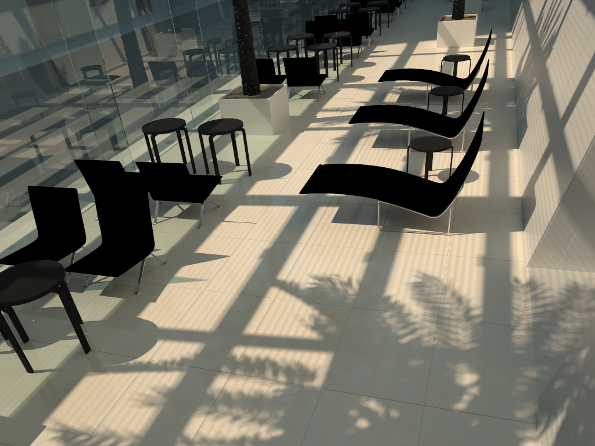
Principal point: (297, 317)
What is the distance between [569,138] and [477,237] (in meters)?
1.33

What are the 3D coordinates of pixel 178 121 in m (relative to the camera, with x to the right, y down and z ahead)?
(-1.87, -3.07, 7.93)

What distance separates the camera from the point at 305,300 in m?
5.17

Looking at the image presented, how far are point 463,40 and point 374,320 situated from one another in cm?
1241

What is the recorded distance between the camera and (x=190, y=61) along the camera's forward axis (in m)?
9.21

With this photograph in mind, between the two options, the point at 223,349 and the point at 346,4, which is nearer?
the point at 223,349

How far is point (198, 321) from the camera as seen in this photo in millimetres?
5041

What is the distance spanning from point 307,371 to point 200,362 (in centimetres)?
98

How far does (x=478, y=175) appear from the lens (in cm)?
722

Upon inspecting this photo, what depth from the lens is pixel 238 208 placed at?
23.0 feet

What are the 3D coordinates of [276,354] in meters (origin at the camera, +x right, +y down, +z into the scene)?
(-0.19, 0.34, 4.55)

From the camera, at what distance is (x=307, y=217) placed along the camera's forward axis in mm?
6633

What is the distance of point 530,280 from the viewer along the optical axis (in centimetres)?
511

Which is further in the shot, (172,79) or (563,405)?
(172,79)

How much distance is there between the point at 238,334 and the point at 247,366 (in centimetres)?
48

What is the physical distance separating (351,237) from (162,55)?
5.29 metres

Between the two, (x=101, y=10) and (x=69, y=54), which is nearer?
(x=69, y=54)

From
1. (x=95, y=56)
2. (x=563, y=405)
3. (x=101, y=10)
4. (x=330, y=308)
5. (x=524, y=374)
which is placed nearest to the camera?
(x=563, y=405)

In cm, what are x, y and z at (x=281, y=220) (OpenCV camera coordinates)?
(-21, -127, 663)

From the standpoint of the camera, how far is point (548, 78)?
7.16 m

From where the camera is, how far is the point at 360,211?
665 centimetres

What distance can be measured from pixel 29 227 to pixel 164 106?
3732 mm

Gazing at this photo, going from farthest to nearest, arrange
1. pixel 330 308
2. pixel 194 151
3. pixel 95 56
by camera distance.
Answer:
1. pixel 194 151
2. pixel 95 56
3. pixel 330 308
